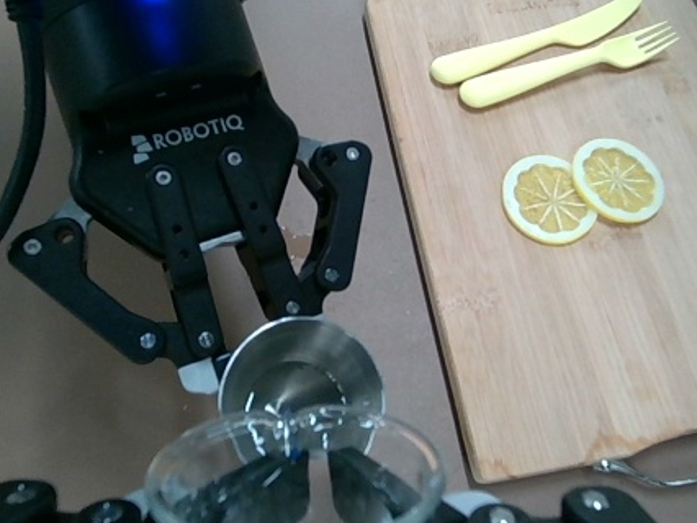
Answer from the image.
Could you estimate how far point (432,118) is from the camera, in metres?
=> 0.392m.
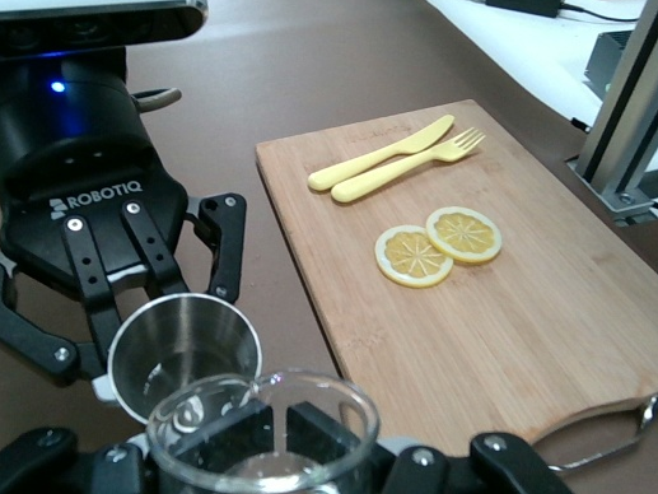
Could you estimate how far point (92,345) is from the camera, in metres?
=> 0.195m.
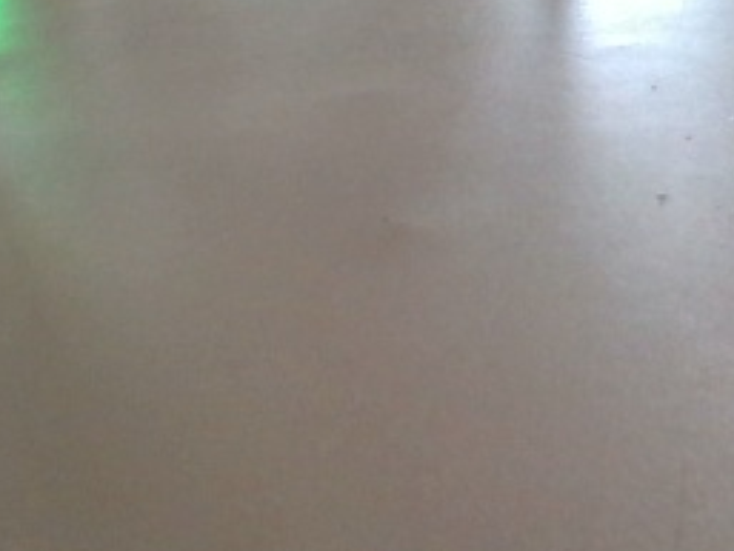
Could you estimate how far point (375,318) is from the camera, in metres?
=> 0.309m.
